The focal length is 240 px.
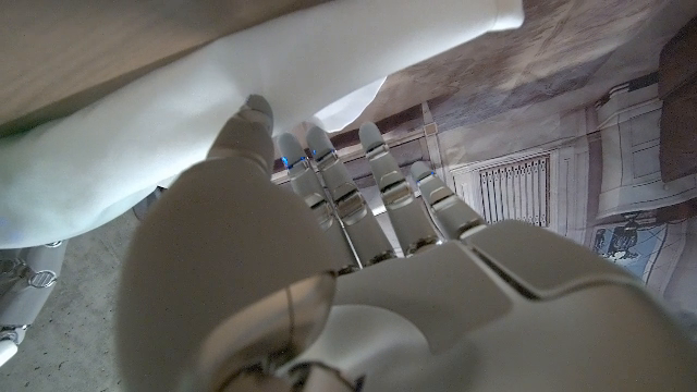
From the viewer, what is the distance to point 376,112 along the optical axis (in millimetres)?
604

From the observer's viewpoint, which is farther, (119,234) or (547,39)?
(119,234)

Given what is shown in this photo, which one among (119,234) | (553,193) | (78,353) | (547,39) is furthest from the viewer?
(119,234)

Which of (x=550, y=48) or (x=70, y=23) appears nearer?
(x=70, y=23)

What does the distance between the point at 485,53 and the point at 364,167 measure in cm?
34.5

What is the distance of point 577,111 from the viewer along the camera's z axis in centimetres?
50.7

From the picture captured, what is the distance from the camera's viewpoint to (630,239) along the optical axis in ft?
1.90

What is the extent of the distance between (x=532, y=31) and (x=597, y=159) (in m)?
0.29

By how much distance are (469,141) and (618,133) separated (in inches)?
11.27

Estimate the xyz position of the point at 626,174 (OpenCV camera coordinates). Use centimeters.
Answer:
(61.7, -5.5, 52.7)

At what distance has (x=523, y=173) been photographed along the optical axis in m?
0.57

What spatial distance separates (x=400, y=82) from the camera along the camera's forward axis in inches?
22.38

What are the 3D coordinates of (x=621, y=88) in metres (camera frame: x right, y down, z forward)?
(0.560, -0.210, 0.488)

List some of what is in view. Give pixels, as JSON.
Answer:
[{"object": "napkin", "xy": [207, 98]}]

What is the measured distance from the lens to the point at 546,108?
51.5 cm

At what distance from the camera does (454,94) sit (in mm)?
545

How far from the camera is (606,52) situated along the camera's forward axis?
47.7 cm

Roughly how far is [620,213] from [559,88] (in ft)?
1.03
